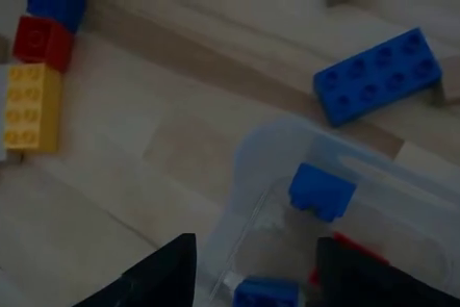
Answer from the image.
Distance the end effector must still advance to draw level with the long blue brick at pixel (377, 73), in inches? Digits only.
4.3
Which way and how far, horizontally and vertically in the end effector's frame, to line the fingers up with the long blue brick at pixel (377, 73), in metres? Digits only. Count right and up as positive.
[+0.075, +0.050]
